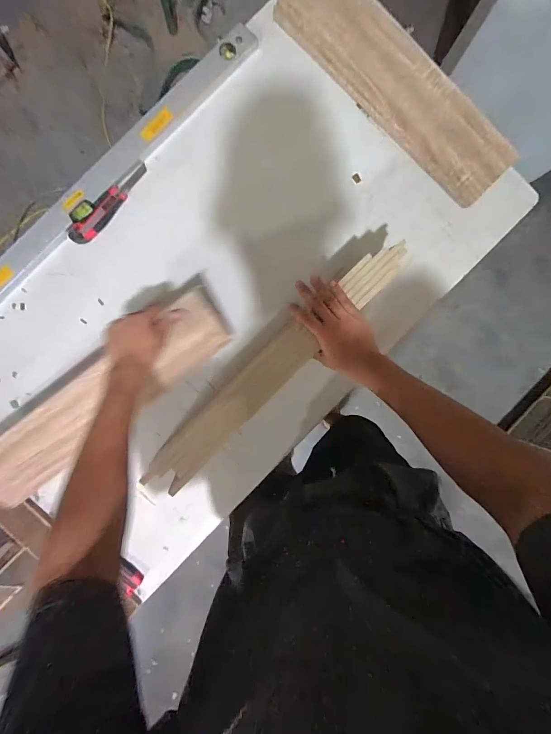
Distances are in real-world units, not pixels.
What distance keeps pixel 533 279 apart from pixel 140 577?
174.4cm

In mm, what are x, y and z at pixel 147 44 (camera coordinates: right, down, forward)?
(-568, -1430, 1543)

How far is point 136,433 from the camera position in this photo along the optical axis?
2.383 feet

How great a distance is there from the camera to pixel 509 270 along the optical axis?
149.2 cm

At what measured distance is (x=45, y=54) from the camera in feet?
5.135

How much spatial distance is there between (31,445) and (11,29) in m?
1.927

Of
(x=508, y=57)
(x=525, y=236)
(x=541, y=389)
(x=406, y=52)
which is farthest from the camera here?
(x=541, y=389)

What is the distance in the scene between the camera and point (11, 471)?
2.142 feet

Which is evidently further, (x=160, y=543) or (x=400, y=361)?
(x=400, y=361)

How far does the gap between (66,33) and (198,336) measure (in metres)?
1.831

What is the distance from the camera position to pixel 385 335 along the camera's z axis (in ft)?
2.490

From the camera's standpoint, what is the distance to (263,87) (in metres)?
0.714

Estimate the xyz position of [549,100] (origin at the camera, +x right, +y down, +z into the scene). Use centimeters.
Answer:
(87.7, -85.5, 111.5)

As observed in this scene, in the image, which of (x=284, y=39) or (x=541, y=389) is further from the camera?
(x=541, y=389)

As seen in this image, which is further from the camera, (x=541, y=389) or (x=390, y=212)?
(x=541, y=389)

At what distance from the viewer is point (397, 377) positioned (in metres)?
0.555

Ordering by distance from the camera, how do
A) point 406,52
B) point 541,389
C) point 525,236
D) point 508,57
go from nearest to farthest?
1. point 406,52
2. point 508,57
3. point 525,236
4. point 541,389

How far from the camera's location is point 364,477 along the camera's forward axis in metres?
0.588

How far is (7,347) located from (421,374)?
1.451 m

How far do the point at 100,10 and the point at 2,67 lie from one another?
19.79 inches

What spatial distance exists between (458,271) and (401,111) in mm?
348

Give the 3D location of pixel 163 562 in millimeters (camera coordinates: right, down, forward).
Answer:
(-244, 424, 755)

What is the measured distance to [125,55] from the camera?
1567 mm
